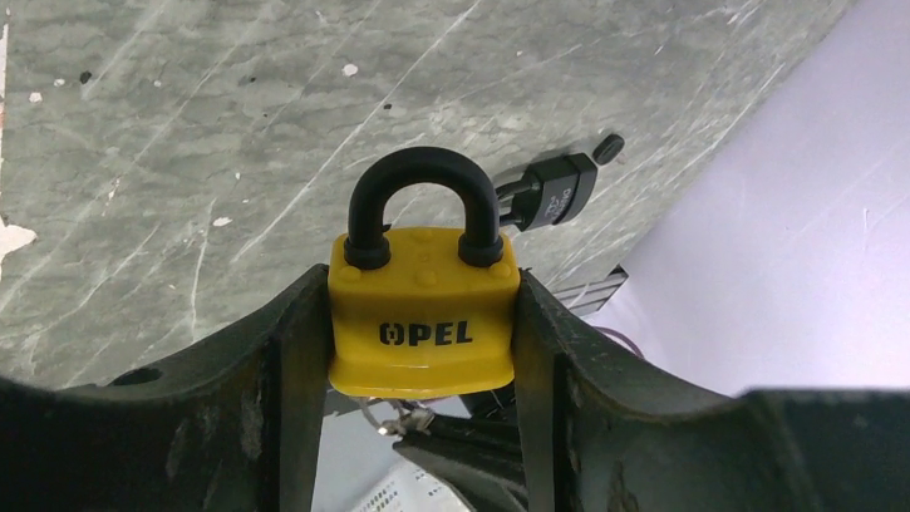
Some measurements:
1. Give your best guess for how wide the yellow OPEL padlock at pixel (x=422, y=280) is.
Roughly 4.3 cm.
